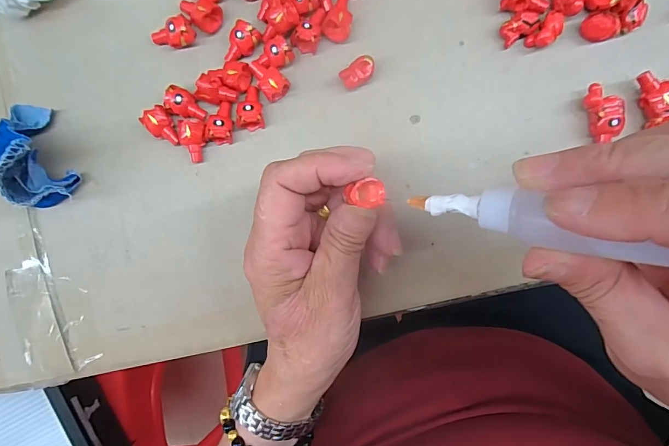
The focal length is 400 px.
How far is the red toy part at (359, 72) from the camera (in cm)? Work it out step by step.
Edges: (343, 85), (374, 60)
Real size ≈ 2.4 cm
Apparent size = √((374 - 343)² + (85 - 60)²) = 40 px
Distance from the camera = focal length · real size / apparent size = 400 · 2.4 / 40 = 24.0 cm
